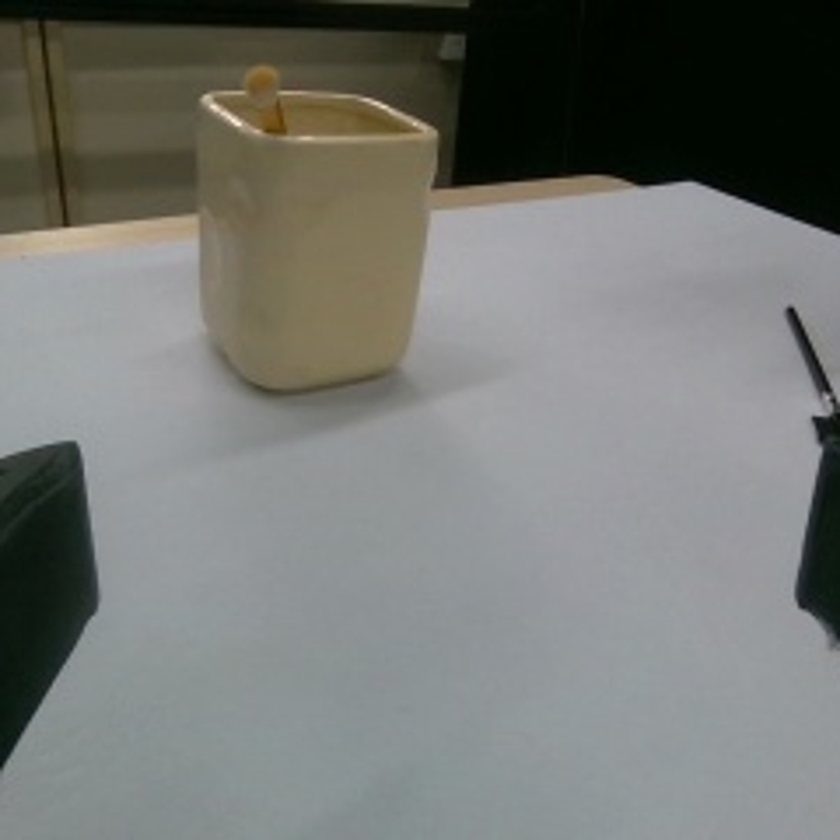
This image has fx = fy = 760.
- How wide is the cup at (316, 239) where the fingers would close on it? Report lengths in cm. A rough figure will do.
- approx. 10 centimeters
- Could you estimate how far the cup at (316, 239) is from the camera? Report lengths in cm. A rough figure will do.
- approx. 29 centimeters
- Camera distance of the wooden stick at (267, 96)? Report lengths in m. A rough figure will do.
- approx. 0.26 meters
